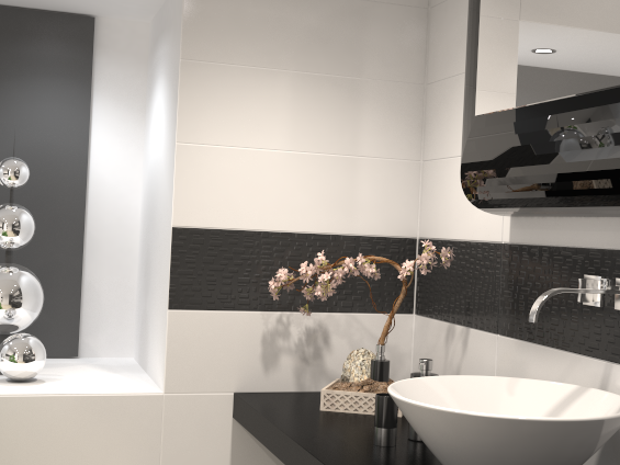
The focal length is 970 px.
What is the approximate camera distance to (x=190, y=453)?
3.31 meters

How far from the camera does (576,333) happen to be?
251 cm

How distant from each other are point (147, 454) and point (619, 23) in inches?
83.1

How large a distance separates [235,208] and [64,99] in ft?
3.50

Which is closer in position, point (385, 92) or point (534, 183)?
point (534, 183)

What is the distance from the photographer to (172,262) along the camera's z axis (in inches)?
129

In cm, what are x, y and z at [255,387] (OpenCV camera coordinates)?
(-19, 54, 337)

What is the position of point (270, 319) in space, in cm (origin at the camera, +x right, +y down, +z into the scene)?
(-14, 30, 338)

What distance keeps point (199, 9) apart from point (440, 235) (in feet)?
3.69

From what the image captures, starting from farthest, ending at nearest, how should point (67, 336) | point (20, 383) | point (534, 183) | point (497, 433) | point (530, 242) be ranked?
point (67, 336)
point (20, 383)
point (530, 242)
point (534, 183)
point (497, 433)

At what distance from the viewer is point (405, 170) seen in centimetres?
352

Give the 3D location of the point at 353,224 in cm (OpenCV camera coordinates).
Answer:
(16, -3, 346)

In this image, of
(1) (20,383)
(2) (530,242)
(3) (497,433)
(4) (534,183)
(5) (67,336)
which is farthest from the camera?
(5) (67,336)

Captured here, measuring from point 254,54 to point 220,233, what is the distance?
62cm

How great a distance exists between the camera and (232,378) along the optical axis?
3.35 metres

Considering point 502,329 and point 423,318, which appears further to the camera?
point 423,318

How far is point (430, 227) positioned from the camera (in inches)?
135

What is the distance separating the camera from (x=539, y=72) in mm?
2245

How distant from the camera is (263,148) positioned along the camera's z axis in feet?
11.0

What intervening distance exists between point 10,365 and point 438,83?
176 centimetres

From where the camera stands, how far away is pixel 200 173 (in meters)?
3.30

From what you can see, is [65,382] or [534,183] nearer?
[534,183]

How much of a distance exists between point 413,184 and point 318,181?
360mm
